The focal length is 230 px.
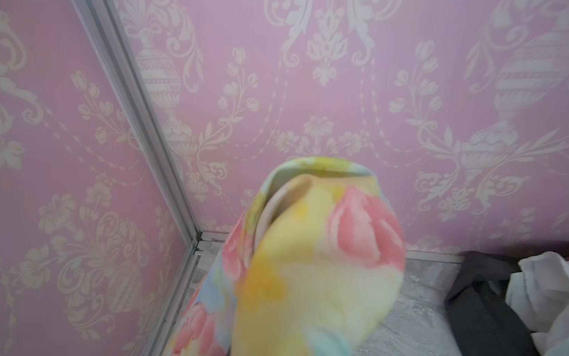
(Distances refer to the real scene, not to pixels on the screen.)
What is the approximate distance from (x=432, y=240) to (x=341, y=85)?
16.67 inches

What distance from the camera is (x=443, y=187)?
47.7 centimetres

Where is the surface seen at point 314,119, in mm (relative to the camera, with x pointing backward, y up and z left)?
(-413, 95, -50)

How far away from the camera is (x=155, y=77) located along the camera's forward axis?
1.277ft

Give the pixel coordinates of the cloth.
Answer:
(312, 267)

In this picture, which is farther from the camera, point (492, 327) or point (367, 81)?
point (492, 327)

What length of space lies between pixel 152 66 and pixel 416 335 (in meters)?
0.659

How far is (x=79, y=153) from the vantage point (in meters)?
0.310

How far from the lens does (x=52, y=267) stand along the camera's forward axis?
0.908ft

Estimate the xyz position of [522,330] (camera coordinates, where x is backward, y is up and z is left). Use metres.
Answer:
(-0.422, -0.241, -0.398)

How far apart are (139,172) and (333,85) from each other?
38.9 centimetres

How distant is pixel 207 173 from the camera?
20.33 inches

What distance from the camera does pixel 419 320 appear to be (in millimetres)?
475

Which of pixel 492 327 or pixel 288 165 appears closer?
pixel 288 165

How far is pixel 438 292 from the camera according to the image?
514 millimetres

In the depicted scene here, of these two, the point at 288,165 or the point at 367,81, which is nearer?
the point at 288,165

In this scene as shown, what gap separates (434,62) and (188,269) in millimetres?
622

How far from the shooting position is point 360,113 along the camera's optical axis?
1.315 ft
